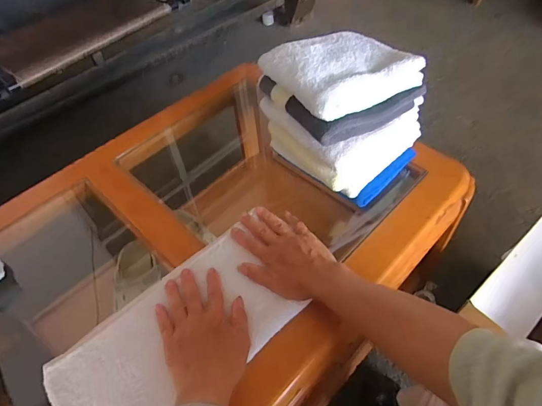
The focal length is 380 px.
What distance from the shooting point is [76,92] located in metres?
1.202

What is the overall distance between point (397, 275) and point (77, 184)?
56.7cm

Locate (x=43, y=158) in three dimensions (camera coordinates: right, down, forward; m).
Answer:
(-0.945, -0.184, 1.558)

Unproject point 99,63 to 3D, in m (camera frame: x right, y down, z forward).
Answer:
(-0.536, -0.438, 1.174)

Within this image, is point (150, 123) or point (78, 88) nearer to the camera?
point (150, 123)

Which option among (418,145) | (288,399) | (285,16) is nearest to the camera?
(288,399)

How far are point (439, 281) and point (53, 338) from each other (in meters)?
0.845

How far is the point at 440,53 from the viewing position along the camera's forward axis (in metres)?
1.650

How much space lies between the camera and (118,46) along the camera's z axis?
45.71 inches

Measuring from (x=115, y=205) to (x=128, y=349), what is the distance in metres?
0.256

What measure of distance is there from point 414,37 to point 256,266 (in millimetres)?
1685

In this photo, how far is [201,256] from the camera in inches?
21.09

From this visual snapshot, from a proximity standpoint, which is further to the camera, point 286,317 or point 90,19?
point 90,19

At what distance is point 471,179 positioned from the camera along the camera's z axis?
2.040ft

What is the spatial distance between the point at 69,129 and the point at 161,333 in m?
1.408

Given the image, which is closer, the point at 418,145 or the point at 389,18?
the point at 418,145

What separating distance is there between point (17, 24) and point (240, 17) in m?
0.815

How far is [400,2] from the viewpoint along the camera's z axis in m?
1.925

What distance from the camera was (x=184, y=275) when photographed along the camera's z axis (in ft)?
1.693

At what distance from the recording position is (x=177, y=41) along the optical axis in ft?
4.431

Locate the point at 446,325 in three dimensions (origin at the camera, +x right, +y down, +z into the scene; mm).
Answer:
(160, 111, 341)

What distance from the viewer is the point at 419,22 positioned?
71.51 inches

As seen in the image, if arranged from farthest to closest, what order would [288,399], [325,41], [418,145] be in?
[418,145], [325,41], [288,399]
